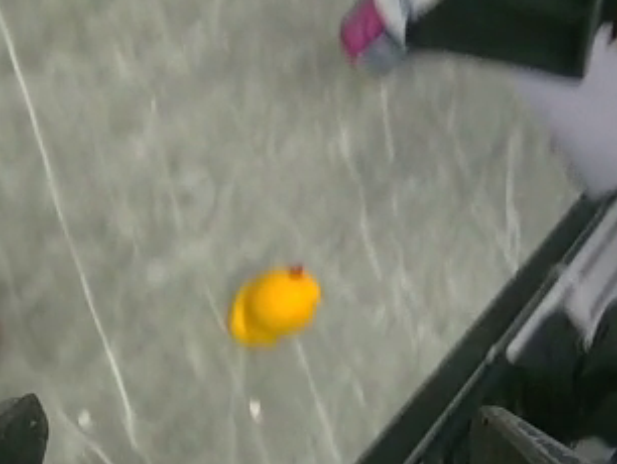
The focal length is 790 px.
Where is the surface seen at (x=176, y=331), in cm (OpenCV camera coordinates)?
(-7.9, 6.0, 46.6)

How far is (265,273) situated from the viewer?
472 millimetres

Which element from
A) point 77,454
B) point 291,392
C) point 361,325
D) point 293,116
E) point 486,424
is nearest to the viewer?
point 486,424

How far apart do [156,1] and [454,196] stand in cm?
27.5

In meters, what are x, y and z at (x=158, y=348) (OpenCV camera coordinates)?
(-0.088, 0.068, 0.455)

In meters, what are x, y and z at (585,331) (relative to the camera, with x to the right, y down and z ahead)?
(0.238, 0.086, 0.679)

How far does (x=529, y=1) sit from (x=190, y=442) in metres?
0.288

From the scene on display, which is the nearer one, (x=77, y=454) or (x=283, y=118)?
(x=77, y=454)

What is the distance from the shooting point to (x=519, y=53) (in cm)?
32.8

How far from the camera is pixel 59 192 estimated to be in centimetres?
45.9

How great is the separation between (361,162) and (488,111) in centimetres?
17.5

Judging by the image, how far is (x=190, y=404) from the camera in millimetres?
453

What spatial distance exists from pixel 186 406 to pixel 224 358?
0.041 metres

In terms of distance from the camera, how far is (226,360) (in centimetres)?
47.7

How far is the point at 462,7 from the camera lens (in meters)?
0.334

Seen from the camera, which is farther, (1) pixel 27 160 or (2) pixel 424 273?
(2) pixel 424 273

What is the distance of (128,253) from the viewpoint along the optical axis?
0.468 m

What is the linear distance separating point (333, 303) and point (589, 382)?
177 mm

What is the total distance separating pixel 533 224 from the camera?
27.47 inches

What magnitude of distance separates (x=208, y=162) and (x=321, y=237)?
9.5 cm

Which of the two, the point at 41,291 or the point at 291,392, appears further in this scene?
the point at 291,392

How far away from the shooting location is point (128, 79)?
51.6 centimetres

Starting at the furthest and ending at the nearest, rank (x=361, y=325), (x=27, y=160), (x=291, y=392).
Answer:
(x=361, y=325) → (x=291, y=392) → (x=27, y=160)
